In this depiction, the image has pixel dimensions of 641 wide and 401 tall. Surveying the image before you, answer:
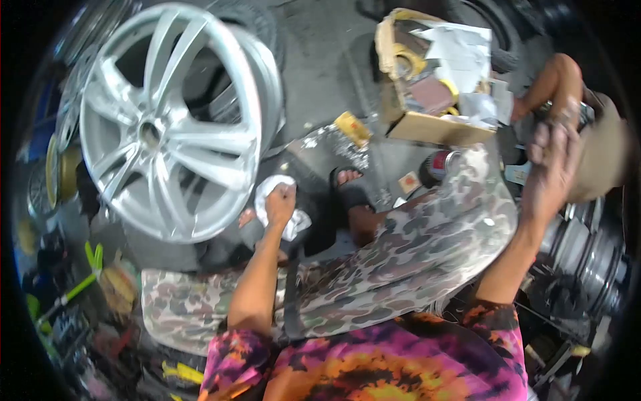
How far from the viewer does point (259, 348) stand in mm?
236

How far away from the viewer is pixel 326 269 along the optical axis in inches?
17.25

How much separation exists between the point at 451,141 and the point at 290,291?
0.674 m

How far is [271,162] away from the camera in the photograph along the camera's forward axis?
64.4 cm

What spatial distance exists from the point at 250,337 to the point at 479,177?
40.4 cm

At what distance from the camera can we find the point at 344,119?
0.593 m

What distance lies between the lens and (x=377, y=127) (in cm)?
63.4

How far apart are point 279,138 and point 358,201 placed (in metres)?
0.324

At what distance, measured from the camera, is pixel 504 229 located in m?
0.191

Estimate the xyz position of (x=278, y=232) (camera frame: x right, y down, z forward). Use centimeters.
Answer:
(-10.9, 5.4, 45.5)

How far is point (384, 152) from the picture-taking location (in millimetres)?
659

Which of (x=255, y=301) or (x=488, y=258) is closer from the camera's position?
(x=488, y=258)

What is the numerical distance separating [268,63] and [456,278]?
60.1 cm

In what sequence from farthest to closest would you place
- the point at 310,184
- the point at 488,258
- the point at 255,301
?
the point at 310,184 > the point at 255,301 > the point at 488,258

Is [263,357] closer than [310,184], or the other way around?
[263,357]

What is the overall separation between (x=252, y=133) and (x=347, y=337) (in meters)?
0.350

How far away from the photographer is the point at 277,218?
1.586 ft

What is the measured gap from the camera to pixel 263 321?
12.21 inches

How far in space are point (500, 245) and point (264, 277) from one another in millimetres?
403

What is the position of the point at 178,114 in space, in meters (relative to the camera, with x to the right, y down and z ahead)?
(-0.273, -0.174, 0.275)

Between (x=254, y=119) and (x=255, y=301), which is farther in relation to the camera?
(x=255, y=301)

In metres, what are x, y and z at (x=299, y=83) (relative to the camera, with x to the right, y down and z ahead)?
(-0.087, -0.408, 0.575)

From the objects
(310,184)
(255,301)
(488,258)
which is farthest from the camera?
(310,184)
